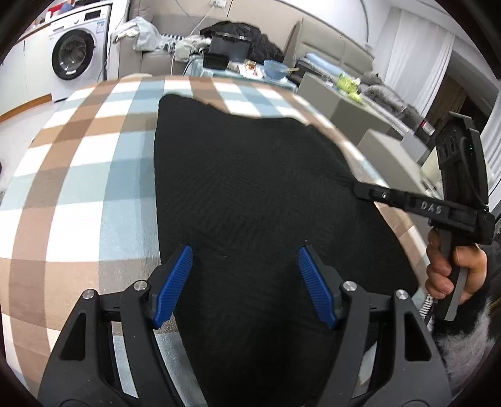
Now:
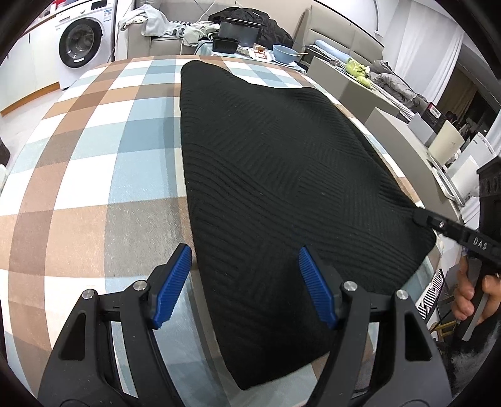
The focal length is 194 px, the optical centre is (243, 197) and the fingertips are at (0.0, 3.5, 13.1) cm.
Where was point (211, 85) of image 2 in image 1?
[187, 121]
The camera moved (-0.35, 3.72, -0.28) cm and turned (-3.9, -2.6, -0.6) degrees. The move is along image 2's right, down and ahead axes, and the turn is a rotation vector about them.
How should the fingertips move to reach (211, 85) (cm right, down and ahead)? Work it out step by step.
Same point in image 1: (187, 121)
Lens distortion: too large to triangulate
Depth ≈ 22.7 cm
Right of the camera ≈ -4.4 cm
Down from the camera ≈ -15.1 cm
Offset = (right, down, depth) - fingertips = (-4.4, -15.1, 22.7) - (0.0, 3.5, 13.1) = (-4.4, -18.6, 9.6) cm
Would closing now pinch that exact spot? no
